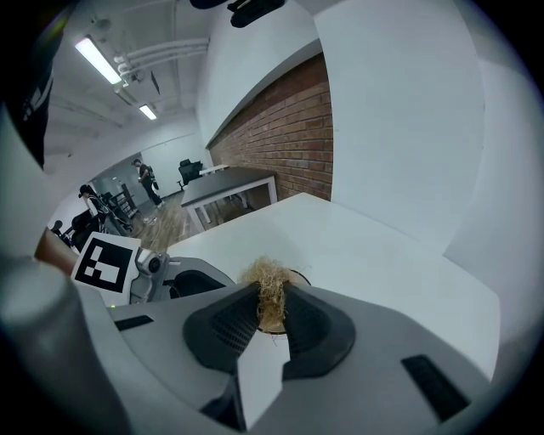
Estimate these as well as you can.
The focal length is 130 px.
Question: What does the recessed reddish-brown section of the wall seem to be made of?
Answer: Brick

Question: Is it the brick wall located at 289,127 or the point located at 267,276 that's closer to the camera? Answer in a sentence.
Answer: In this photo, of the brick wall located at 289,127 and the point located at 267,276, the one closer to the camera is the point located at 267,276.

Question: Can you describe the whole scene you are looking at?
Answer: I'm over a white table, with a tan, straw-like bundle at my dark gripper fingers. Beyond it are a dark-topped table, a dark chair and a recessed brick wall between white walls. People are visible in the background on the left, under bright ceiling lights.

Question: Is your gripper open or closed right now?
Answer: It looks mostly closed, with the fingers drawn in around something.

Question: Looking at this photo, is pixel 320,272 farther from the camera than pixel 227,251? Return a boolean.
Answer: False

Question: how far between the brick wall located at 289,127 and the point located at 267,276
(Unit: centimetres) Answer in a sentence.
Answer: Taking depth into account, the brick wall located at 289,127 and the point located at 267,276 are 90.2 centimeters apart.

